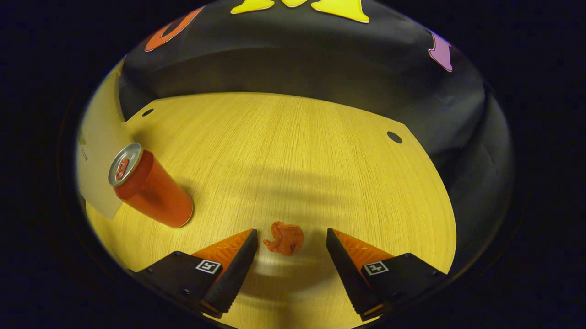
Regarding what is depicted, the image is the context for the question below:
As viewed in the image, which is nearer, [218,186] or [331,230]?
[331,230]

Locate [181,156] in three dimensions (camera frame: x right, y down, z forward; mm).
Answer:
(-186, -23, 187)

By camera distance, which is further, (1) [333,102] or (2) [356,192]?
(1) [333,102]

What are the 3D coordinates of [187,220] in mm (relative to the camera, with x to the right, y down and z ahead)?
(-122, 67, 124)

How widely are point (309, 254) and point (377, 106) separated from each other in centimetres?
48.3

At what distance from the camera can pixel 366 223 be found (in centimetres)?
15.7

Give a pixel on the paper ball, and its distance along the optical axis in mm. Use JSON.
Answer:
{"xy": [284, 238], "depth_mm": 133}

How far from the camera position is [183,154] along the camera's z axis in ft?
0.629

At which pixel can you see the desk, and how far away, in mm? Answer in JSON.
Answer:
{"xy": [293, 155], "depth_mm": 219}

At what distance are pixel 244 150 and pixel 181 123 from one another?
0.210m

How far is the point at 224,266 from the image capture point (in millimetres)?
70

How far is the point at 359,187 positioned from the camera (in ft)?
0.637

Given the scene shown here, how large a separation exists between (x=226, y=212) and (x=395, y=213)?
228mm

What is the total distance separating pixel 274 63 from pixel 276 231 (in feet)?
1.395

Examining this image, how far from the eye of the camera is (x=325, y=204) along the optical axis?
0.559ft

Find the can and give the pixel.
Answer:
(149, 187)

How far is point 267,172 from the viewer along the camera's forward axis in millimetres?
191

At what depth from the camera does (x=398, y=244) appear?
136mm

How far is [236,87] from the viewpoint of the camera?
1.203 feet

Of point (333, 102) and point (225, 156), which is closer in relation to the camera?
point (225, 156)
